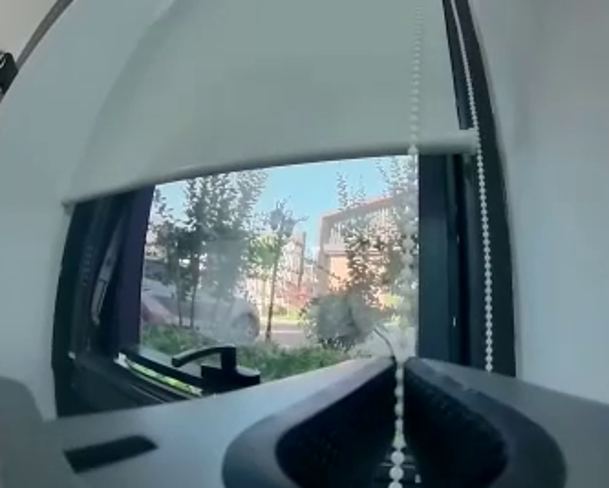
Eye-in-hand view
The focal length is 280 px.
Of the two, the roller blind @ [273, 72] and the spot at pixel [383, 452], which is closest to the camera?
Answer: The spot at pixel [383, 452].
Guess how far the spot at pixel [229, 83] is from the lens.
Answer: Approximately 0.361 meters.
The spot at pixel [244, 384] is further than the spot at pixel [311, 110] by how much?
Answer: Approximately 0.157 meters.
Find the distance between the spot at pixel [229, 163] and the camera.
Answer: Approximately 0.317 meters.
